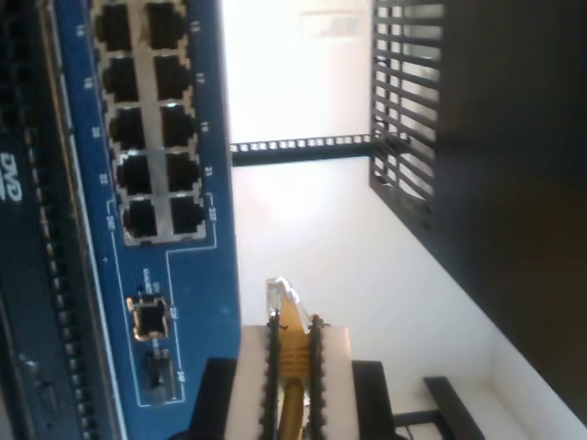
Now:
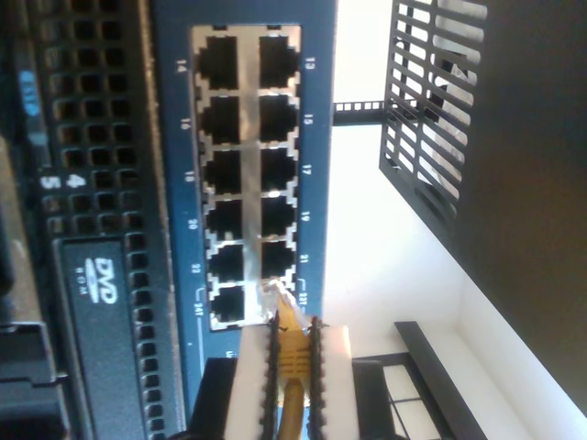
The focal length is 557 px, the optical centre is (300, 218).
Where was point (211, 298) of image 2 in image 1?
[122, 211]
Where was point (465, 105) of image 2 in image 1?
[432, 104]
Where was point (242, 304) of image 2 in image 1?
[154, 220]
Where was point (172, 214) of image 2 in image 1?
[76, 124]
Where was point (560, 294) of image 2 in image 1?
[520, 268]
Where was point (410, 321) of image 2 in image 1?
[439, 376]
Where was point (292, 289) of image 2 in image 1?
[200, 204]
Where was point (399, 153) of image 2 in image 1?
[385, 167]
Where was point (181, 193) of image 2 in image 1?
[81, 102]
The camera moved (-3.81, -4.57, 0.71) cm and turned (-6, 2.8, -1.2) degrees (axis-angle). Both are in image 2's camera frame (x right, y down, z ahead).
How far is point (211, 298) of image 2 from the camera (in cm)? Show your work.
Same point in image 1: (122, 211)
Lens distortion: small
Corrected for the turn = (122, 211) rotated by (6, -2.8, 1.2) degrees = (91, 148)
Parallax in y = 148 − 298 = -150 px
Pixels from centre = 148 − 218 = -70 px
Depth = (focal length × move down − pixels from centre × move ahead) / parallax = (557 × (-4.57) − (-70) × 0.71) / (-150) = (-2545.49 − (-49.7)) / (-150) = -2495.79 / (-150) = 16.6 cm
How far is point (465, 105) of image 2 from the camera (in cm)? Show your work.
Same point in image 1: (432, 104)
Lens distortion: small
Corrected for the turn = (432, 104) rotated by (6, -2.8, 1.2) degrees = (410, 46)
Parallax in y = 46 − 105 = -59 px
Pixels from centre = 46 − 218 = -172 px
Depth = (focal length × move down − pixels from centre × move ahead) / parallax = (557 × (-4.57) − (-172) × 0.71) / (-59) = (-2545.49 − (-122.12)) / (-59) = -2423.37 / (-59) = 41.1 cm
